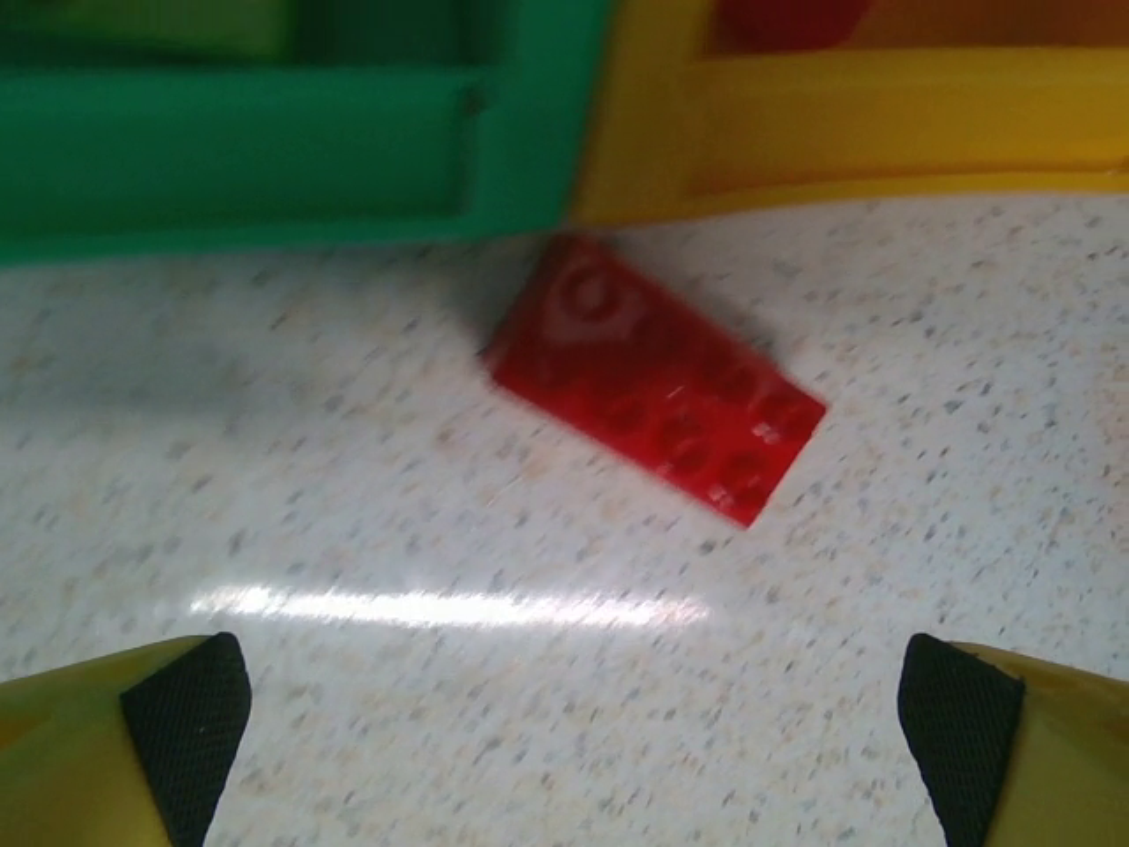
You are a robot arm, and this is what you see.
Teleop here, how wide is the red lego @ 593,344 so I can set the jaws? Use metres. 0.03 m.
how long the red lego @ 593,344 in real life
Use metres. 0.06 m.
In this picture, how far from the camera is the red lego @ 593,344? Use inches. 5 in.
